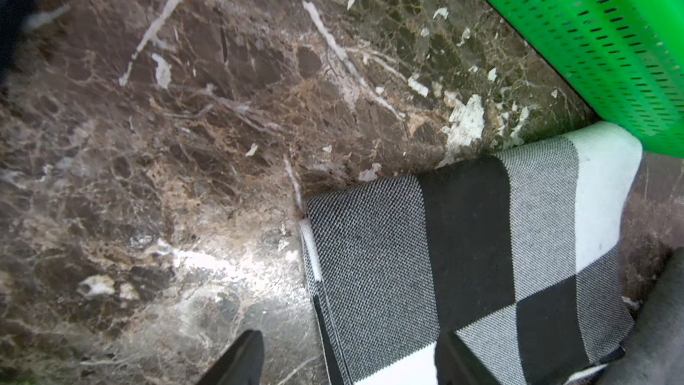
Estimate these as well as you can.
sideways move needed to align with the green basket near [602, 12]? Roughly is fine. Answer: 0.14 metres right.
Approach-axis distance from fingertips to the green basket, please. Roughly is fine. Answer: 0.12 metres.
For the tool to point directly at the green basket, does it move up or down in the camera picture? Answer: Up.
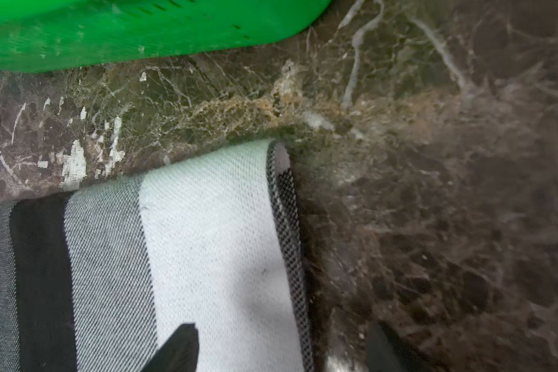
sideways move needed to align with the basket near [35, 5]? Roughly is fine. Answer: 0.06 metres left.
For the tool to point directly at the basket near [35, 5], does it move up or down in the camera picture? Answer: Up.
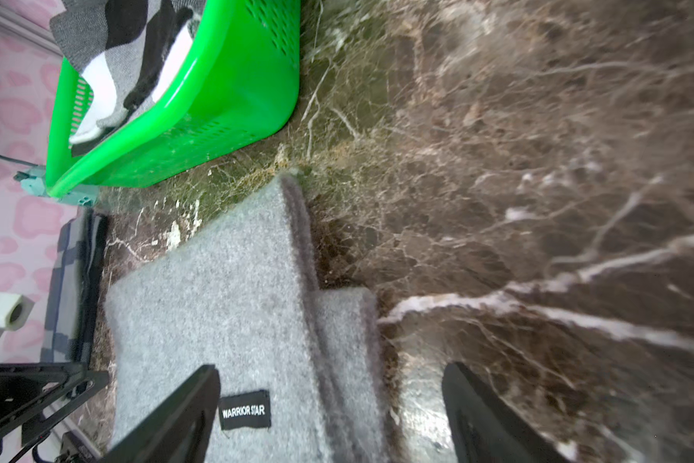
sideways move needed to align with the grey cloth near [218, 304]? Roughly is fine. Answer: 0.08 metres left.
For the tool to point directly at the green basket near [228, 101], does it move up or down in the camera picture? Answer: Up.
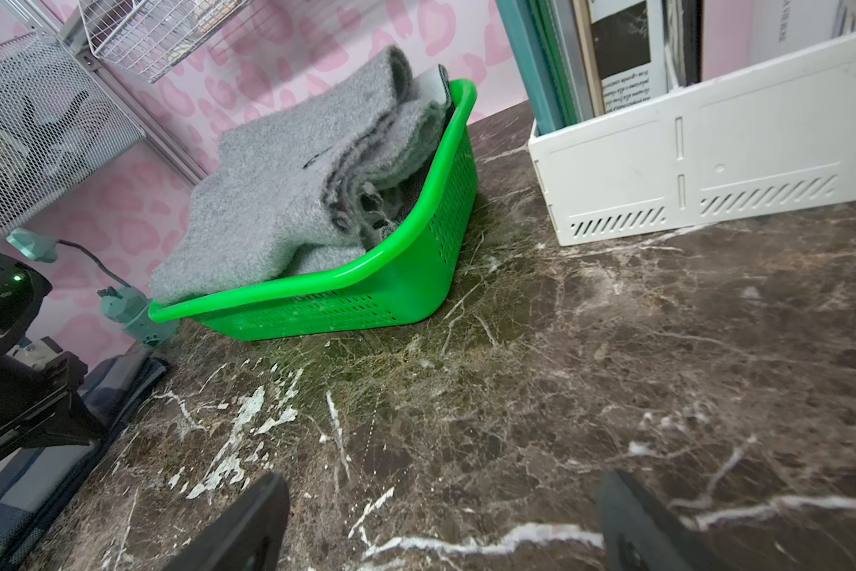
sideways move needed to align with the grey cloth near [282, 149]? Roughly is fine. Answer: 0.17 metres left.
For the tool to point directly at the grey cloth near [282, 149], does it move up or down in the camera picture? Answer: Up.
